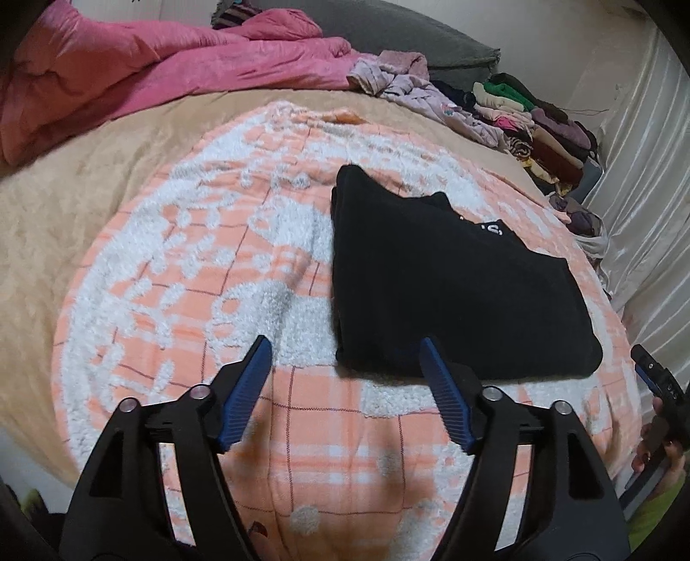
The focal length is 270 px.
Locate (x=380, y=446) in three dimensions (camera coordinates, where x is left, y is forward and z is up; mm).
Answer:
(-24, 153, -117)

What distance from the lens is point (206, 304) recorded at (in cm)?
18.1

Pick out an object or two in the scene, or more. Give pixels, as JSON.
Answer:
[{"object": "pink quilt", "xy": [142, 74]}]

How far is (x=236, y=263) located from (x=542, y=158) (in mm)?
1976

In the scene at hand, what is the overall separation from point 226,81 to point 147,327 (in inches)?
27.80

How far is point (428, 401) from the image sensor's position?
0.18 metres

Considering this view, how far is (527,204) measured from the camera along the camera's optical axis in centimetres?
58.6

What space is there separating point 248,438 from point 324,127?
476 mm

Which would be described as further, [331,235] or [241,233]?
[331,235]

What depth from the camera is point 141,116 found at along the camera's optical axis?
0.38 m

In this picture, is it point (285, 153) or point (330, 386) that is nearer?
point (330, 386)

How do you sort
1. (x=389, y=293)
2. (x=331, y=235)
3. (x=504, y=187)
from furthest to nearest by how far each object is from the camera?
1. (x=504, y=187)
2. (x=331, y=235)
3. (x=389, y=293)

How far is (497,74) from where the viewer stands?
4.094 ft

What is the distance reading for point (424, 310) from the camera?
0.725 feet

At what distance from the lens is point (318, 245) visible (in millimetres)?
257

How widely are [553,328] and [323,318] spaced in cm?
29.7

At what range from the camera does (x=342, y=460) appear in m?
0.14

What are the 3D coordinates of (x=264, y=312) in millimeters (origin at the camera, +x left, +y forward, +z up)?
(56, 179, -26)
